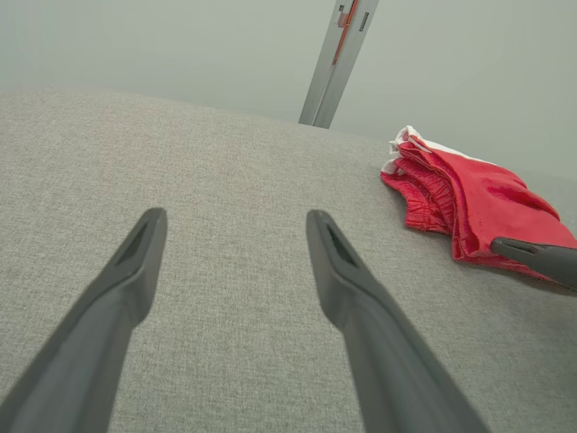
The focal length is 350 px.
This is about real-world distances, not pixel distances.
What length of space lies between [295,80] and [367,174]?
441mm

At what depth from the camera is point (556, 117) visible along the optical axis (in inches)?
34.82

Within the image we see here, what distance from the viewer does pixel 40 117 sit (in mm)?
318

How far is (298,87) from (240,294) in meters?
0.635

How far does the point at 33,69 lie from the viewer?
650 mm

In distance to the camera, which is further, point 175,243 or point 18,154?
point 18,154

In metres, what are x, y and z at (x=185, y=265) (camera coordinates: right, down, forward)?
(-0.068, 0.033, 0.225)

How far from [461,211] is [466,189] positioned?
24mm

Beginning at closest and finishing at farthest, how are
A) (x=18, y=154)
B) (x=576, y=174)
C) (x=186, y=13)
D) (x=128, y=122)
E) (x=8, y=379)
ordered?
(x=8, y=379) → (x=18, y=154) → (x=128, y=122) → (x=186, y=13) → (x=576, y=174)

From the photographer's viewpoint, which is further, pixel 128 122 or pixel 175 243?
pixel 128 122

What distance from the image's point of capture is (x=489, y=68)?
79.1cm

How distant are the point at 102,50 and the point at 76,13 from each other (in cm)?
8.3

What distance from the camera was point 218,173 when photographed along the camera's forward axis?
0.316m

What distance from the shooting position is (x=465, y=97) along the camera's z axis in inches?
32.47

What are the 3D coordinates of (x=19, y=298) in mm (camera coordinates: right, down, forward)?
(-152, 47, 173)

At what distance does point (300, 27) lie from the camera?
686 millimetres

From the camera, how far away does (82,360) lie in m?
0.057

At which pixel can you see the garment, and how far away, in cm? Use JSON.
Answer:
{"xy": [482, 206], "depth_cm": 31.8}
